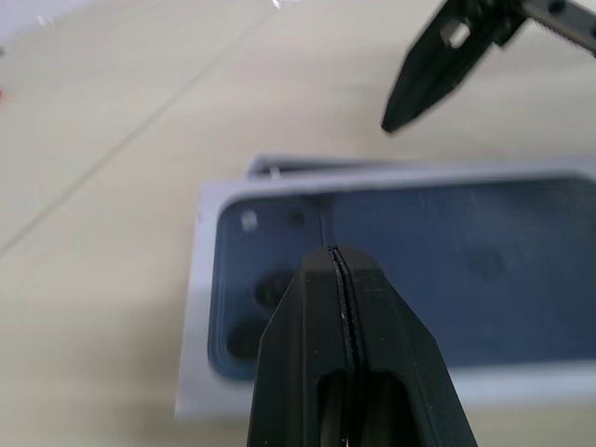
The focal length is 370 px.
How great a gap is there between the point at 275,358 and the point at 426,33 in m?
0.187

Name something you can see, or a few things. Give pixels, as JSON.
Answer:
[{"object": "lid", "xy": [484, 279]}]

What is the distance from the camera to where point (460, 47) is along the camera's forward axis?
0.182 meters

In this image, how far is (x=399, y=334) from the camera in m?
0.063

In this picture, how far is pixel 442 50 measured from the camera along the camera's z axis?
18.4 cm

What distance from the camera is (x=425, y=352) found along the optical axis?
62 mm

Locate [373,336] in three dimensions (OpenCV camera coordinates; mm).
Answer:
(13, 19, 62)

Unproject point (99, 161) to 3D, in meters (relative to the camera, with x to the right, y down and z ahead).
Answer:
(-0.160, -0.051, 0.294)

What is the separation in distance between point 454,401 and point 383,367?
0.47 inches

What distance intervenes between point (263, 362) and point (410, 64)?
7.08 inches

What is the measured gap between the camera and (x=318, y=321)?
6.4cm

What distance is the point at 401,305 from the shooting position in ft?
0.224

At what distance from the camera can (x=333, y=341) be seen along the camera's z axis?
0.200 feet

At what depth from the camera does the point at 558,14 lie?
0.157 meters
